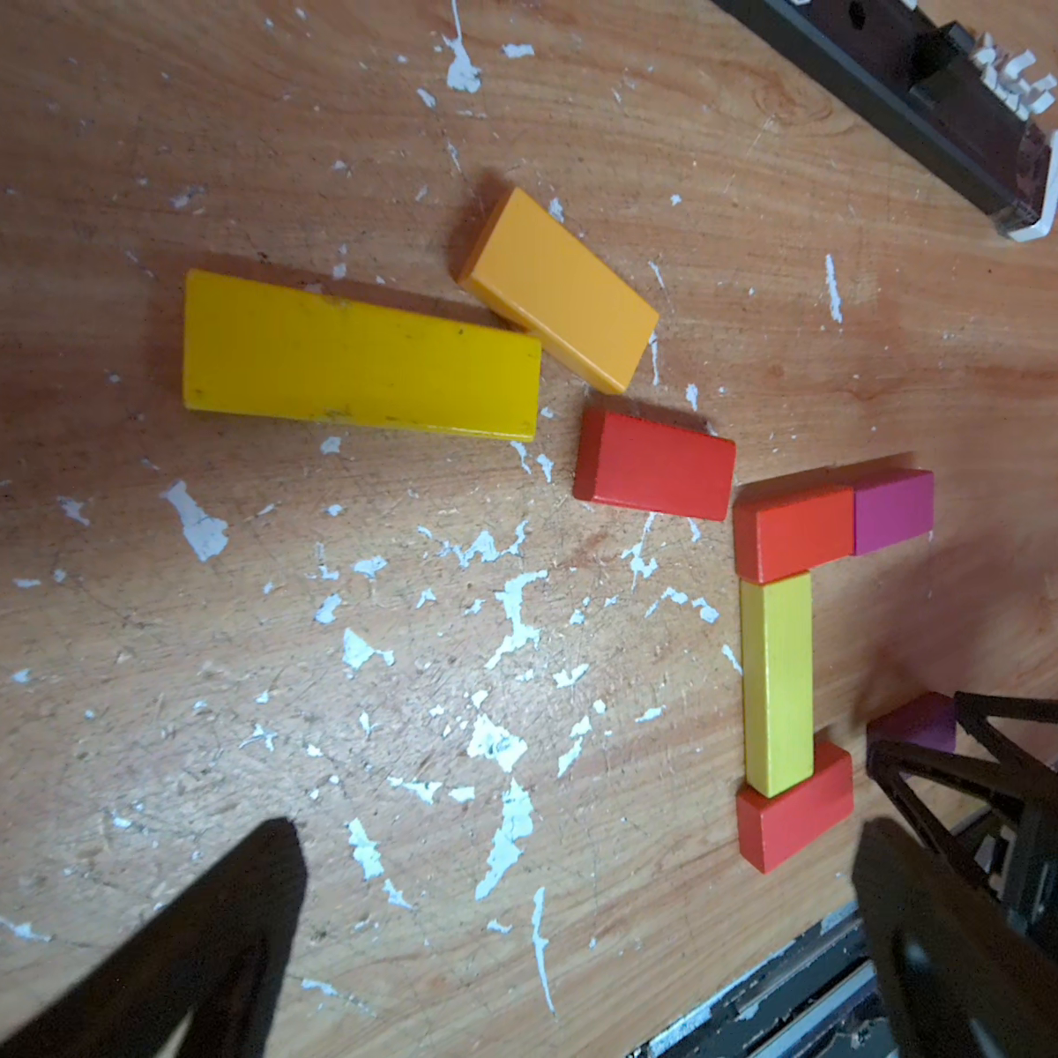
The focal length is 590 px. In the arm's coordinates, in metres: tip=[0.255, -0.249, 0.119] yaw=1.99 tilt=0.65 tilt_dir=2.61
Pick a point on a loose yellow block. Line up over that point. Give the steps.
Loose yellow block: at (361, 358)
Spot straight below the gripper: (403, 656)
Offset right in the image ≈ -0.012 m
Offset up in the image ≈ 0.081 m
Image right, in the arm's axes = (cos(yaw), sin(yaw)) = (cos(1.99), sin(1.99)) = (-0.407, 0.913)
Image up, in the arm's axes = (-sin(yaw), cos(yaw)) = (-0.913, -0.407)
Move = offset right · image right + offset up · image up = -0.012 · (-0.407, 0.913) + 0.081 · (-0.913, -0.407) = (-0.069, -0.044) m
Goal = tip + move = (0.255, -0.249) + (-0.069, -0.044) = (0.186, -0.293) m
Length of the move = √((-0.069)² + (-0.044)²) = 0.082 m
Lined up to begin with (within 0.02 m)? 0.082 ≥ 0.02, so no
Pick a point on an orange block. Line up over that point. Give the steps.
Orange block: at (558, 289)
Spot straight below the gripper: (403, 656)
Offset right in the image ≈ 0.045 m
Offset up in the image ≈ 0.104 m
Image right, in the arm's axes = (cos(yaw), sin(yaw)) = (cos(1.99), sin(1.99)) = (-0.407, 0.913)
Image up, in the arm's axes = (-sin(yaw), cos(yaw)) = (-0.913, -0.407)
Move = offset right · image right + offset up · image up = 0.045 · (-0.407, 0.913) + 0.104 · (-0.913, -0.407) = (-0.113, -0.001) m
Goal = tip + move = (0.255, -0.249) + (-0.113, -0.001) = (0.142, -0.250) m
Length of the move = √((-0.113)² + (-0.001)²) = 0.113 m
Lined up to begin with (within 0.02 m)? 0.113 ≥ 0.02, so no
